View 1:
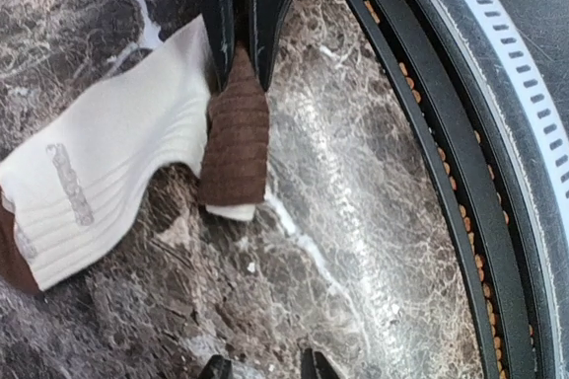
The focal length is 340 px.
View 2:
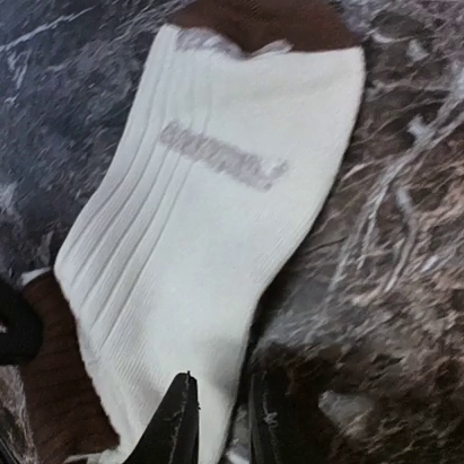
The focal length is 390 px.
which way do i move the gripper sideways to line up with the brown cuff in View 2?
left
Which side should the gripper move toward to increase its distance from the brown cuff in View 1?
right
